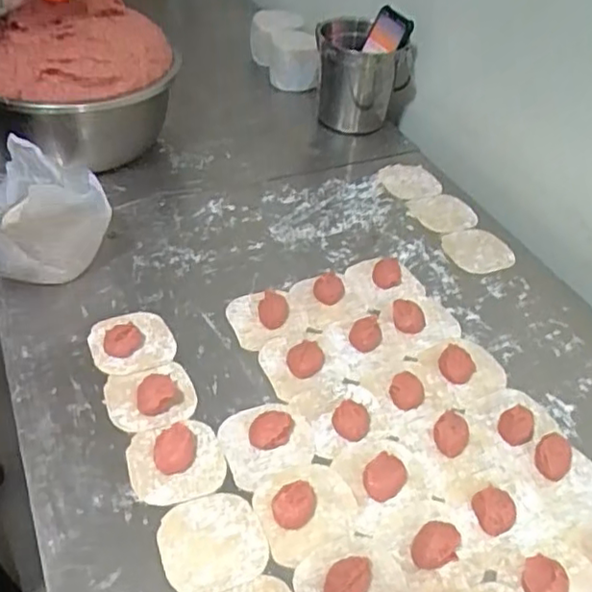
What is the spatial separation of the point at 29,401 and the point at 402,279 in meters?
0.404

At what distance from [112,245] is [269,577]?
41.8 centimetres

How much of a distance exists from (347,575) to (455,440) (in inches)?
6.30

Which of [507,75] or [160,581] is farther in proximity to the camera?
[507,75]

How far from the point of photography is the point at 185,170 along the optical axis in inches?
33.37

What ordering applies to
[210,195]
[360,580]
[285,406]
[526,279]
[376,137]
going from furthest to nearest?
1. [376,137]
2. [210,195]
3. [526,279]
4. [285,406]
5. [360,580]

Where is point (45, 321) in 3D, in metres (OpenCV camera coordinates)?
(-0.256, 0.026, 0.648)

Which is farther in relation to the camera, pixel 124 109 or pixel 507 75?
pixel 507 75

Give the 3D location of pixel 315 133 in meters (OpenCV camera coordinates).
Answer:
(0.030, -0.251, 0.973)

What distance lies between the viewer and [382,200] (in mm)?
823

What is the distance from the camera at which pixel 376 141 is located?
3.077 ft

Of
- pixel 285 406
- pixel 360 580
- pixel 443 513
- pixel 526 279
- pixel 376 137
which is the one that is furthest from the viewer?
pixel 376 137

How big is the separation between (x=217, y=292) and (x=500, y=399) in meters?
0.311

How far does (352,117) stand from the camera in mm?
943

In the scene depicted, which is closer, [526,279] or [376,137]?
[526,279]

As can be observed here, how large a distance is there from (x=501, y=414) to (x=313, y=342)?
18.9 cm

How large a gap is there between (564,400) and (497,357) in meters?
0.075

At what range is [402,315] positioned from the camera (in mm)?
670

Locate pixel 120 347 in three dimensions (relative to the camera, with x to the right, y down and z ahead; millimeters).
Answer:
(-170, 50, 612)

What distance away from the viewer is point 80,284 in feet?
2.241

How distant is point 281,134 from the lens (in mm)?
954

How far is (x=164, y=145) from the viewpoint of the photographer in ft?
2.954

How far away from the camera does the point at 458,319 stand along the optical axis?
2.235 feet
